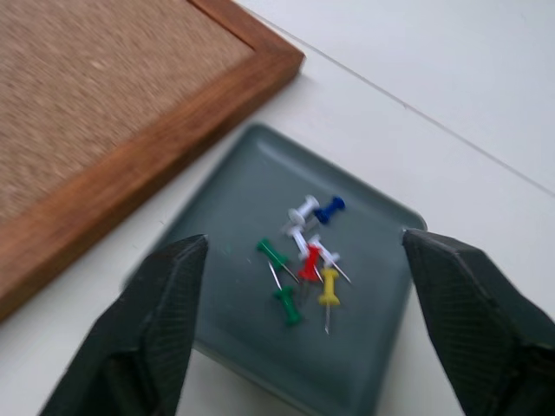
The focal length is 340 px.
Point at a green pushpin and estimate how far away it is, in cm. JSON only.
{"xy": [278, 260], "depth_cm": 13.8}
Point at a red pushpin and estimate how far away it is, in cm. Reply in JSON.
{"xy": [309, 273], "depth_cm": 13.9}
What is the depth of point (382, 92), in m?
0.204
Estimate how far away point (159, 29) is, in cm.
16.0
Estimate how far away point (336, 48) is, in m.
0.209
